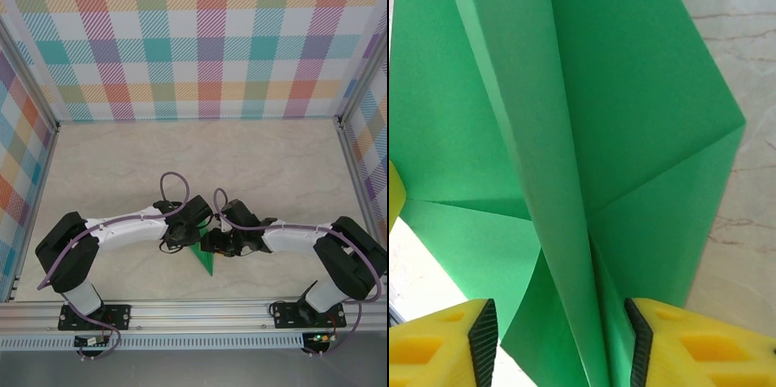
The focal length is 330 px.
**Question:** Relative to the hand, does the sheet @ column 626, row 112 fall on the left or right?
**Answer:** Right

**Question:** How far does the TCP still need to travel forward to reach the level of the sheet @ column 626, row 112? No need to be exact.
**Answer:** 15 millimeters

